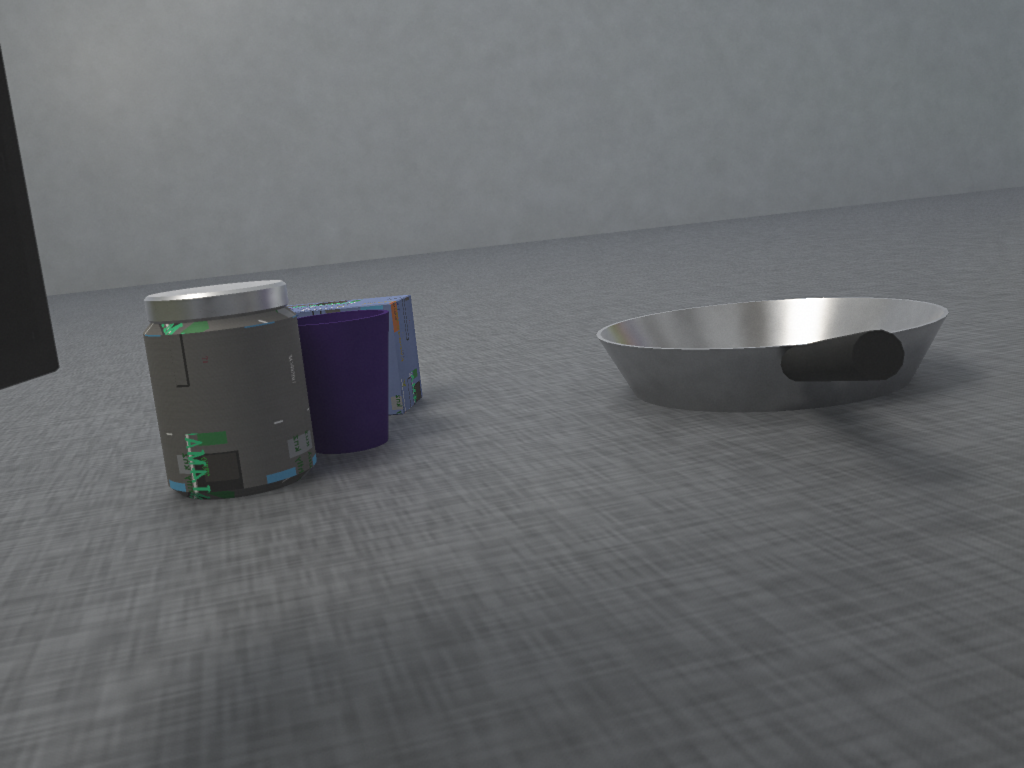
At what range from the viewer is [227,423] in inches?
20.99

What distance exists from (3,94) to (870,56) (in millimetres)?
4271

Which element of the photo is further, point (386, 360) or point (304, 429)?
point (386, 360)

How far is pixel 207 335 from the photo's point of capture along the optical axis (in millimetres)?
524

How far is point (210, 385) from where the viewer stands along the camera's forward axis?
529 millimetres

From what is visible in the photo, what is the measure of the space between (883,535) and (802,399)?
0.228 m

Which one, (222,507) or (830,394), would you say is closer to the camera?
(222,507)

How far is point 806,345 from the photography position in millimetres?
541

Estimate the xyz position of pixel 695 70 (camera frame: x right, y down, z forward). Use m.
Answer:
(0.713, -1.218, 3.844)

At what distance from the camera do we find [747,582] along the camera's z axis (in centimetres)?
36.0

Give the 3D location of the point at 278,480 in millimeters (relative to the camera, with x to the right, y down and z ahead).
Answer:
(-130, 54, 549)

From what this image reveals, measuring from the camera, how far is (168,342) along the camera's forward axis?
1.733 ft

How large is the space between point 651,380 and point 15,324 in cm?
43.1

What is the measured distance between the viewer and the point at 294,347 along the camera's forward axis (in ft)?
1.836

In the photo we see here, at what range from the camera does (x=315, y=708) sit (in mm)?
299

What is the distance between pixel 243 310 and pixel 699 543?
276 millimetres

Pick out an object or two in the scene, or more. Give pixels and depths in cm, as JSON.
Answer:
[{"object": "pan", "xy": [774, 366], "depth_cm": 59.8}, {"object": "jar", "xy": [229, 389], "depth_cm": 53.0}]
